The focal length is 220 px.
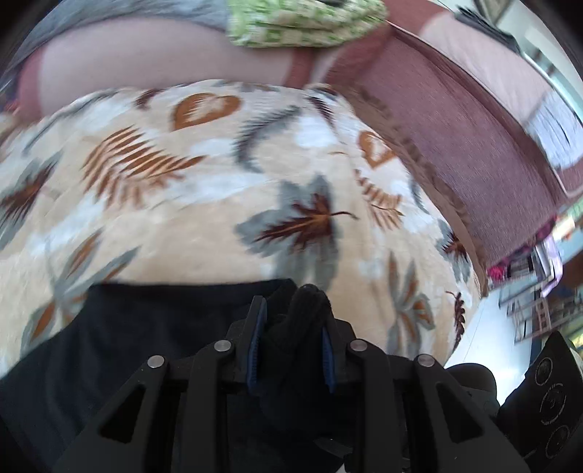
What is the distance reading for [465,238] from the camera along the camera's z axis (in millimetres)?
414

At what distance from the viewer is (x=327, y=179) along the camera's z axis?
11.95 inches

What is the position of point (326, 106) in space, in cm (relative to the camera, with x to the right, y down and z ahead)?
(9.5, -35.8, 49.8)

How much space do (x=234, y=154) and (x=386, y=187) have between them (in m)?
0.28

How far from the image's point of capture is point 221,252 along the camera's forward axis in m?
0.21

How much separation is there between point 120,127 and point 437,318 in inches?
21.57

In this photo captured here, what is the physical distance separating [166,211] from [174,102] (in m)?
0.25

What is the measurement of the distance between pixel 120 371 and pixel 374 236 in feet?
1.07

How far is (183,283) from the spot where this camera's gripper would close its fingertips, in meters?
0.10

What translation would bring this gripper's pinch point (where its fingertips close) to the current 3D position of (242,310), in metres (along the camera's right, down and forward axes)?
(-0.040, 0.021, 0.049)

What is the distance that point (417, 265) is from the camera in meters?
0.30

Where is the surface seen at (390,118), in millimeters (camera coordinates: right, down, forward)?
(296, -371, 539)

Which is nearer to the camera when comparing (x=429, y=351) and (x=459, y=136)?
(x=429, y=351)

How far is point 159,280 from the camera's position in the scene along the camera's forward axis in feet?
0.55

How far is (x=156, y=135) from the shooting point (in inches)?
9.44

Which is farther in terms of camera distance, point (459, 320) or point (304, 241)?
point (459, 320)

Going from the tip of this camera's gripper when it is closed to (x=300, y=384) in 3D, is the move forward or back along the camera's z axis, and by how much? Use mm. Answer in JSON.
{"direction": "back", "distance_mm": 37}

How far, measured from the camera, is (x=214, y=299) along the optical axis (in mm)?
170

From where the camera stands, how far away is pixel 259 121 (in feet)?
1.11

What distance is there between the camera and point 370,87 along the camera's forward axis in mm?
555

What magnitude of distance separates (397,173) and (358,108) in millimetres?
292

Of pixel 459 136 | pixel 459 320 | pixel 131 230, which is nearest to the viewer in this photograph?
pixel 131 230

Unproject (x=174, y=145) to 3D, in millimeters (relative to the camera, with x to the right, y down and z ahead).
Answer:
(-152, -129, 245)

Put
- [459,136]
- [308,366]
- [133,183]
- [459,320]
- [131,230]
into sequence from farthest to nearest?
1. [459,136]
2. [459,320]
3. [133,183]
4. [131,230]
5. [308,366]

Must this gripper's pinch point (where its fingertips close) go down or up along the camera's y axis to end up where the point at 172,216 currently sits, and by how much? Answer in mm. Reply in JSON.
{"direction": "up", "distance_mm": 62}

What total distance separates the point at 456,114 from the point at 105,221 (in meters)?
0.76

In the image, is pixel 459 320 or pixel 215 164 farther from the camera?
pixel 459 320
